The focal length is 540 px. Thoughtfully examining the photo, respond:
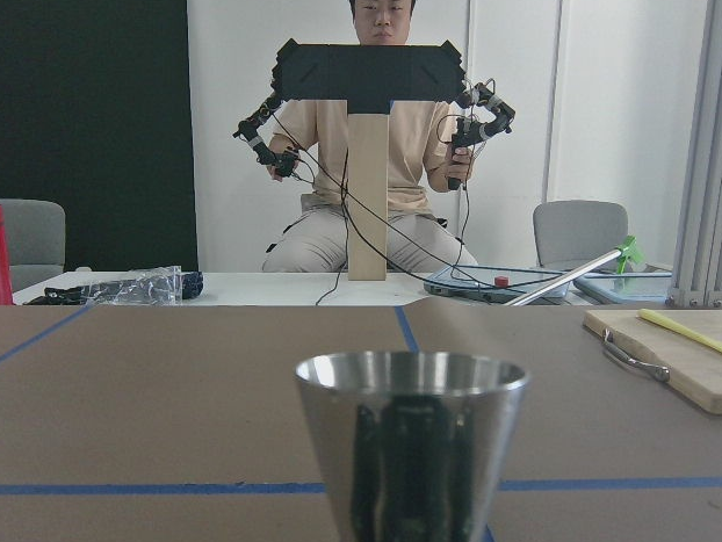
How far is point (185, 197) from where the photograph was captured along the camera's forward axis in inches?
94.90

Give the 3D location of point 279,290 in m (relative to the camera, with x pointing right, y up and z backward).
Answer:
(-0.184, -0.044, -1.209)

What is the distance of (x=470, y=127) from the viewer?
4.384ft

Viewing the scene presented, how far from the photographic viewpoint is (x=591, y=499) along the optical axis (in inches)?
12.32

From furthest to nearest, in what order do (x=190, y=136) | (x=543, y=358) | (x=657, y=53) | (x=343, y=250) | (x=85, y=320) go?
(x=657, y=53) > (x=190, y=136) > (x=343, y=250) > (x=85, y=320) > (x=543, y=358)

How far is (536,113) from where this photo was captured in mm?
2543

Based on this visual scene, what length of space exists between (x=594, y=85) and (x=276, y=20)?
1.49m

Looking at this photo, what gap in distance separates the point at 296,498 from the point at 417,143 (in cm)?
155.0

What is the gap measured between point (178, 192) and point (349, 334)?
6.628 feet

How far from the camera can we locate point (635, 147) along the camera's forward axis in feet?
8.56

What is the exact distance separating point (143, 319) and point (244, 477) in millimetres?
372

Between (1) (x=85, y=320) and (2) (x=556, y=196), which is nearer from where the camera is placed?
(1) (x=85, y=320)

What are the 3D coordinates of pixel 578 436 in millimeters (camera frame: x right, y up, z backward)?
(154, -118, -383)

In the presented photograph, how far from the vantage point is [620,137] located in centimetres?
259.4

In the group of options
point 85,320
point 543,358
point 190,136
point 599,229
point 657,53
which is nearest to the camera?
point 543,358

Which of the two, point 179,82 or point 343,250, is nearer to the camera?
point 343,250

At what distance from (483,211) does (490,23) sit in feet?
2.79

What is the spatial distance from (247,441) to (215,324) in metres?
0.28

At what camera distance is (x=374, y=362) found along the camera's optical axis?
29.3 centimetres

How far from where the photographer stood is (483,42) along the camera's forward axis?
2.47 metres

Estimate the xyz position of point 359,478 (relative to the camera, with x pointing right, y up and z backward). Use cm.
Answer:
(-0.1, -8.2, -21.3)

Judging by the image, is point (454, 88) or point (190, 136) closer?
point (454, 88)

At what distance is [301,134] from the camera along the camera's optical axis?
71.12 inches
